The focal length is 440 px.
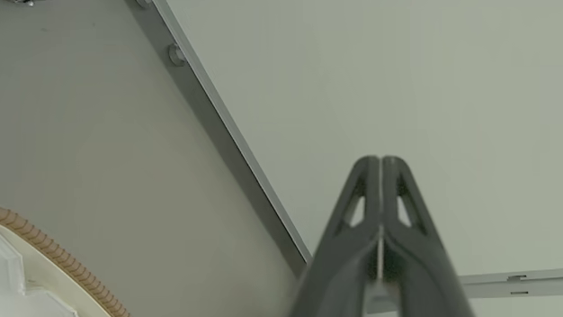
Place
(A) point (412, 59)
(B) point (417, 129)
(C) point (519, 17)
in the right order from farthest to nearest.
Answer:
(B) point (417, 129) > (A) point (412, 59) > (C) point (519, 17)

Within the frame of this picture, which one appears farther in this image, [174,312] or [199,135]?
[199,135]

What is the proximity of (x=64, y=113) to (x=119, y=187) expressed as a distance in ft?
0.386

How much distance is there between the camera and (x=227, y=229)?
0.832m

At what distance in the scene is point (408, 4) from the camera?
1.761 ft

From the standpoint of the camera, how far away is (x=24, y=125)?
547 millimetres

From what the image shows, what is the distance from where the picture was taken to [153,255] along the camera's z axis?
673mm

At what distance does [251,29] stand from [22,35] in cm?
26.6

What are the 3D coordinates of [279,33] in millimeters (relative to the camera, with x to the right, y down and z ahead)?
(-2, -173, 619)

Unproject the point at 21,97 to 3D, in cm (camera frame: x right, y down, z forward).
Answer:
(-28.7, -6.9, 54.8)

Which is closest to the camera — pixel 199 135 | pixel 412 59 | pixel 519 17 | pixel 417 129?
pixel 519 17

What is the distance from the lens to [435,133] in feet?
2.097

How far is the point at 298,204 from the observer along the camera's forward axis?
817 millimetres

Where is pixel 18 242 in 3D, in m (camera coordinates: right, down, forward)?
(-0.197, 0.064, 0.374)

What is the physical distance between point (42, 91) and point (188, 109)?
0.830ft

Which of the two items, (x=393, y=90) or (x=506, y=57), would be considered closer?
(x=506, y=57)

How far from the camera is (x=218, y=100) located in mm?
725

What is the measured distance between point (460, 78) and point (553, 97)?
131mm

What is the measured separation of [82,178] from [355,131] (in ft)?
1.223

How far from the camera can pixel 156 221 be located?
2.264ft

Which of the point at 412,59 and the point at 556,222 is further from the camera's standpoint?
the point at 556,222

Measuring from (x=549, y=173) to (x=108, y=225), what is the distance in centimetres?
63.1

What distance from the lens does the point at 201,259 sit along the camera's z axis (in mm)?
757
